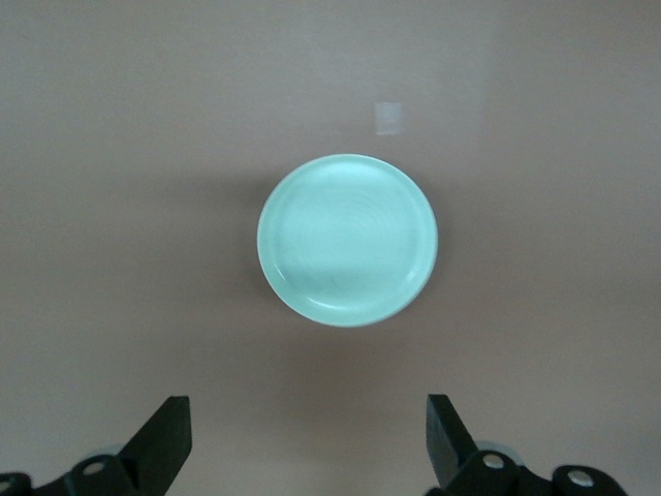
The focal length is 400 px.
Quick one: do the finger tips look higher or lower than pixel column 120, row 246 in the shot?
lower
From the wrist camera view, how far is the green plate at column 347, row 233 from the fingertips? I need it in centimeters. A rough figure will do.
28 centimeters
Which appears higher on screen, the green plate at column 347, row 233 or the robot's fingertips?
the green plate at column 347, row 233
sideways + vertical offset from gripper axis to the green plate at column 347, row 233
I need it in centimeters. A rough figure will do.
right by 2 centimeters, up by 6 centimeters
